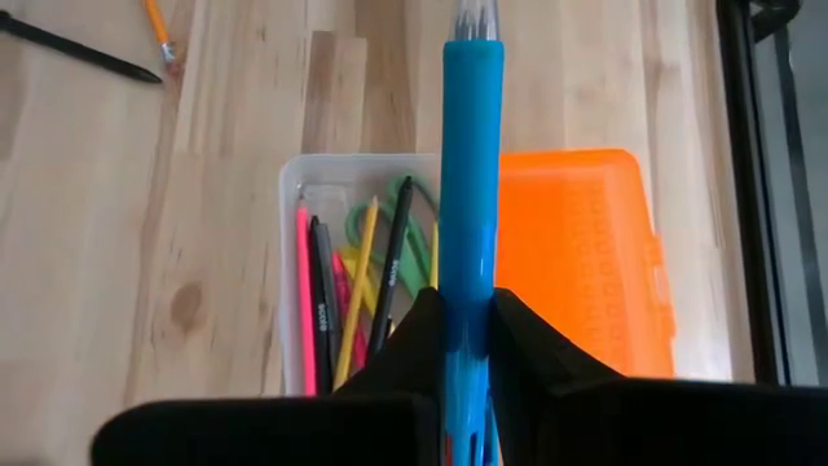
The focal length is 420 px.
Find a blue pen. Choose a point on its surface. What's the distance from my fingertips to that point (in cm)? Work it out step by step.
Where the fingertips would meet: at (463, 305), depth ≈ 10.9 cm
Blue pen: at (472, 52), depth ≈ 8.7 cm
Ahead = object depth − fingertip depth = 8.7 − 10.9 = -2.2 cm
Right of the fingertips ≈ 0.0 cm
Down from the fingertips ≈ -5.6 cm
Total distance = √(ahead² + right² + down²) = √((-2.2)² + 0.0² + (-5.6)²) = 6.0 cm
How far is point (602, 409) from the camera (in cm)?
4.3
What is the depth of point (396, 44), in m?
0.35
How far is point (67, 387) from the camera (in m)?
0.26
